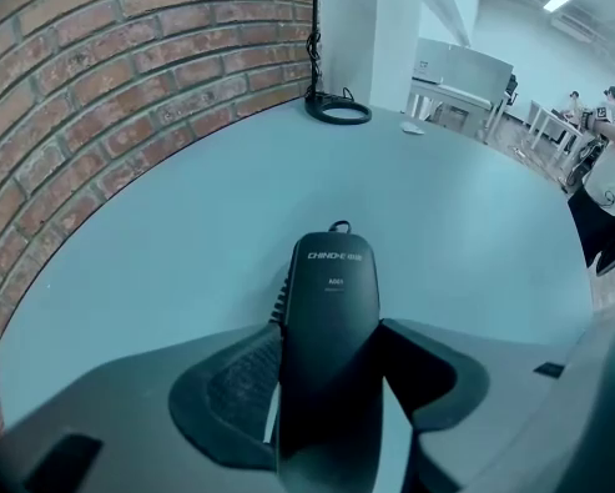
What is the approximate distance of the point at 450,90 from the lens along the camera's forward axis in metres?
0.650

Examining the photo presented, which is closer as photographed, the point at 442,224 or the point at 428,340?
the point at 428,340

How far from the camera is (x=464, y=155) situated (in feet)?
0.933

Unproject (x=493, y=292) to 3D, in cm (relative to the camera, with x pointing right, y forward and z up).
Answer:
(19.6, 14.6, -5.5)

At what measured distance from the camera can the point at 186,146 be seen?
0.362 metres

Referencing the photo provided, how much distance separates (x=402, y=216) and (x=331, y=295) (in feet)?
0.538

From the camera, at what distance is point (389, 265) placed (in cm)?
18.0

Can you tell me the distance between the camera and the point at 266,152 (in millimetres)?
311

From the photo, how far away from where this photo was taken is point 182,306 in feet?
0.570

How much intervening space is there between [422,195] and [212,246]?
11.01 inches

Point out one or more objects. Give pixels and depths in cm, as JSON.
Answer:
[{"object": "black corded telephone handset", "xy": [329, 347], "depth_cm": 9.0}]

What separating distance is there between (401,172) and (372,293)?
237 millimetres

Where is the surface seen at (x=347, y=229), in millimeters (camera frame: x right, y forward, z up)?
(45, 208, 19)

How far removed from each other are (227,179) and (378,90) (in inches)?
22.45

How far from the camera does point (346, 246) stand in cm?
10.8

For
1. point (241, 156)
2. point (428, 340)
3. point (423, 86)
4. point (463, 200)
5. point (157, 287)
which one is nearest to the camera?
point (428, 340)

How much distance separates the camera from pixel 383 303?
0.526 feet

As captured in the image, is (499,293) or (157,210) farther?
(157,210)
